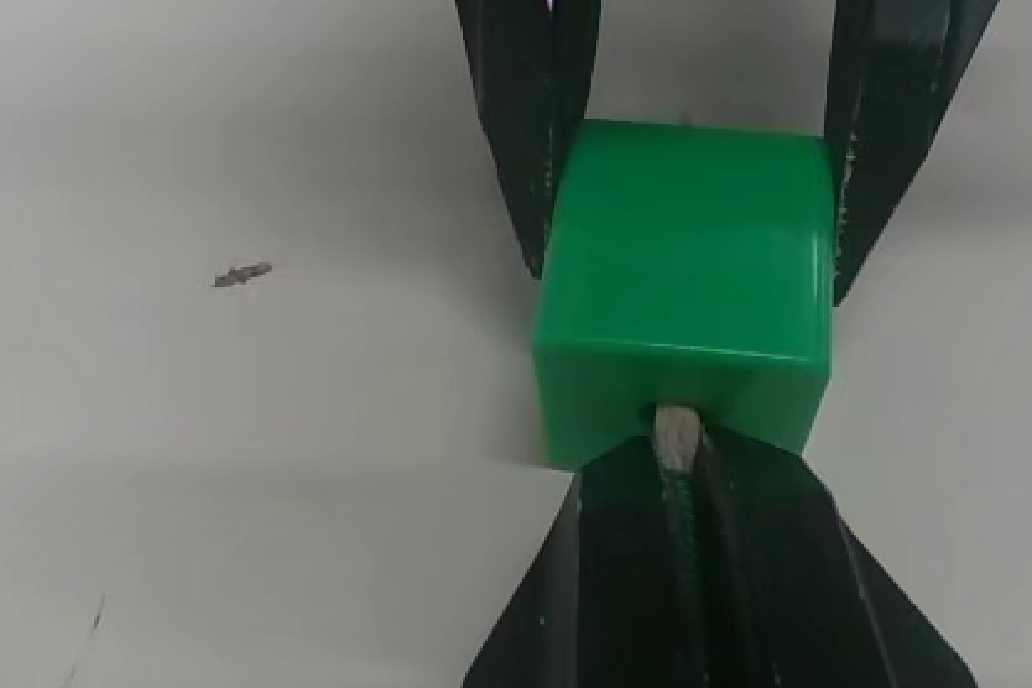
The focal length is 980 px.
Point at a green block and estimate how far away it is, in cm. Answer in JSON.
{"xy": [686, 278], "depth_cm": 9.6}
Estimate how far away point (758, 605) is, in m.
0.07
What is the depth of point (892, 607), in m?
0.07
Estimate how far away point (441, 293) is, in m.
0.12
